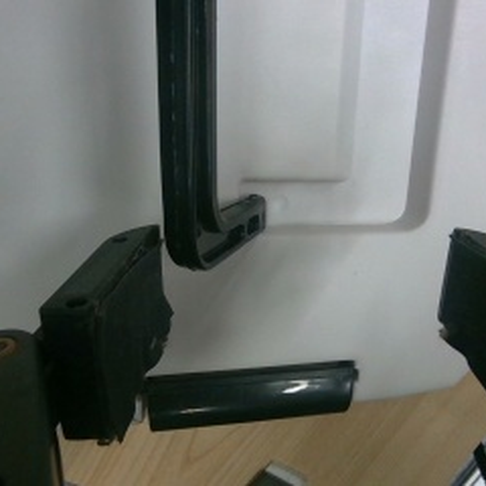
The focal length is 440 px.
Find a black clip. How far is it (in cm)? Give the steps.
Pixel: (248, 395)
Edges: (145, 404), (353, 387)
Size in pixels = sqrt((353 - 145)^2 + (404 - 387)^2) = 209 px
Actual size: about 7.0 cm
Distance = focal length * actual size / size in pixels = 440 * 7.0 / 209 = 14.7 cm
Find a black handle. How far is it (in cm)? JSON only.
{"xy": [193, 142], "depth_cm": 8.3}
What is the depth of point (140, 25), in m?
0.12
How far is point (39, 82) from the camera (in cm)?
11.6
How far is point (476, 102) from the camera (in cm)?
13.9
